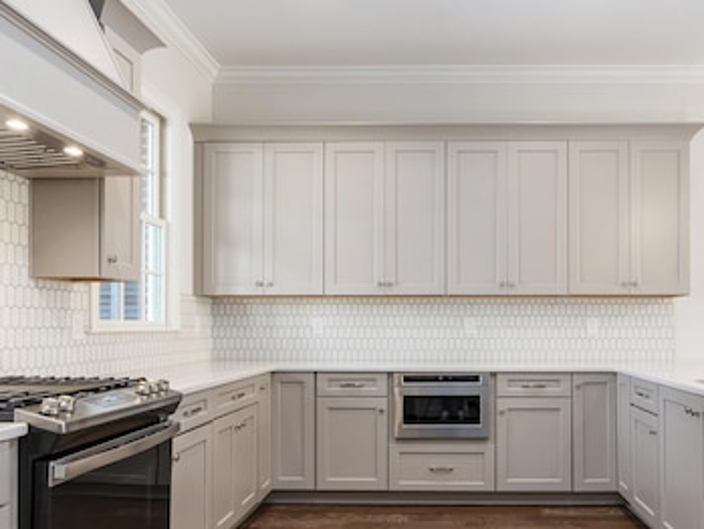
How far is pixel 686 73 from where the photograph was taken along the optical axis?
4463mm

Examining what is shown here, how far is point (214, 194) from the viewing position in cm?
463

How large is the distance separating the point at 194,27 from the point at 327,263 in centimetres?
167

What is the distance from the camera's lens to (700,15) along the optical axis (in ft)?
12.1

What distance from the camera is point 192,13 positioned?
4.06 meters

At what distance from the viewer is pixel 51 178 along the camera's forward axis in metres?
2.87

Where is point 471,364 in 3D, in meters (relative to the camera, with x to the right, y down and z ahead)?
(0.86, 0.72, 4.49)

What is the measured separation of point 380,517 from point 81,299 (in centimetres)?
209

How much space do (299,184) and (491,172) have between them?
1320 millimetres

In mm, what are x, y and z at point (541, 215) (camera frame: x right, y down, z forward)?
(1303, -335, 4283)

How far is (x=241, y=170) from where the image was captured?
15.2 ft

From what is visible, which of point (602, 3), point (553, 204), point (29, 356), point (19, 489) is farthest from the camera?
point (553, 204)

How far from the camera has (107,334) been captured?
337 cm

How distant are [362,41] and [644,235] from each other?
227 centimetres

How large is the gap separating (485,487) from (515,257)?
5.07 feet

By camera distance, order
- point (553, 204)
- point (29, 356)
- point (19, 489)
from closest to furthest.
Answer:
1. point (19, 489)
2. point (29, 356)
3. point (553, 204)

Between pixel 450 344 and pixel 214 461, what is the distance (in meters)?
2.01

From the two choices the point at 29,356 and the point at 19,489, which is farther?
the point at 29,356

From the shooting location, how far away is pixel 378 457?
161 inches

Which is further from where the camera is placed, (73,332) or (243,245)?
(243,245)

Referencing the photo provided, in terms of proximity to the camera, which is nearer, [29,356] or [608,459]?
[29,356]

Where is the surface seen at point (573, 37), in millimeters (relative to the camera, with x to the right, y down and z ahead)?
(1430, -1444, 4076)

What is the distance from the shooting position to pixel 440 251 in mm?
4366
